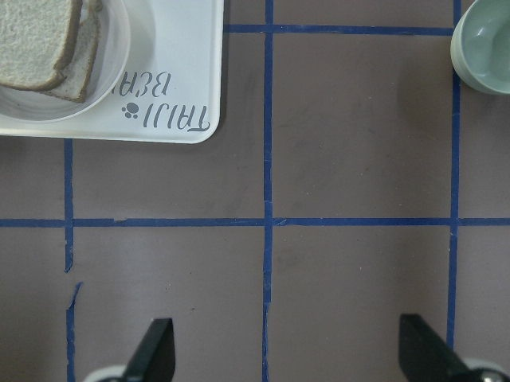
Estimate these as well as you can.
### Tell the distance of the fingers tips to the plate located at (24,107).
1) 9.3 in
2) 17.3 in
2) 17.3 in

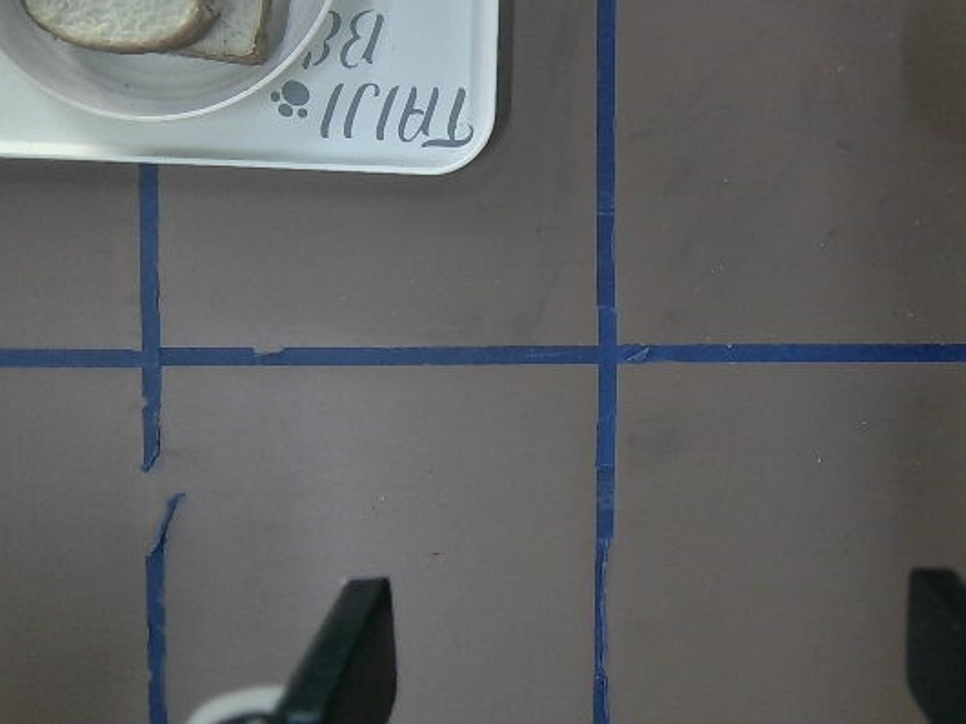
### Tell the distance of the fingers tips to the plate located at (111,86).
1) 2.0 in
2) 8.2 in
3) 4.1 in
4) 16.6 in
4) 16.6 in

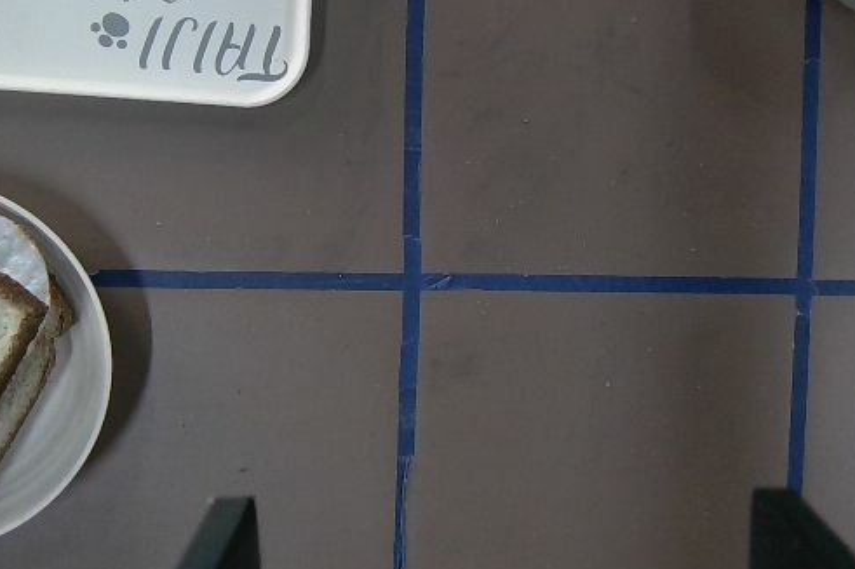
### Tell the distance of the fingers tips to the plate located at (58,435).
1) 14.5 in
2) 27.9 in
1) 14.5 in

